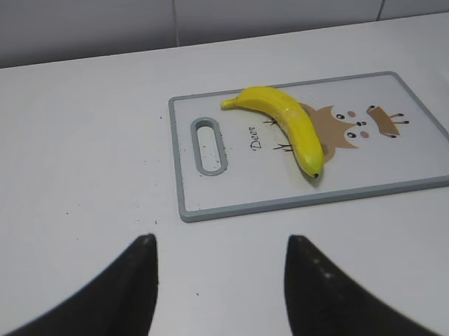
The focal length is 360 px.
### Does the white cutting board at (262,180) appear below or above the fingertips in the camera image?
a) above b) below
a) above

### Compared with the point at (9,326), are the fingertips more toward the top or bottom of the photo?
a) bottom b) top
b) top

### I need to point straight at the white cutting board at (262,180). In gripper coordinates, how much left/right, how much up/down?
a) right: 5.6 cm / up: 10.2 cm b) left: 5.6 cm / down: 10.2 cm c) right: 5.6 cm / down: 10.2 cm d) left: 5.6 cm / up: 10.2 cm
c) right: 5.6 cm / down: 10.2 cm

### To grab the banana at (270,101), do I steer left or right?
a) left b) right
b) right

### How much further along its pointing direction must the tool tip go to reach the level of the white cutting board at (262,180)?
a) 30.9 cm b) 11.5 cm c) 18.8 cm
a) 30.9 cm

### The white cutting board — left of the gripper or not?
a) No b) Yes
a) No

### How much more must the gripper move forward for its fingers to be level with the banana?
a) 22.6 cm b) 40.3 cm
b) 40.3 cm

